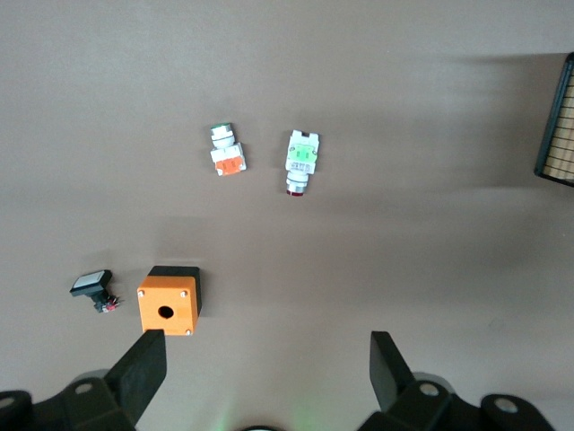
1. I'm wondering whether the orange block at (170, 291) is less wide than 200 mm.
yes
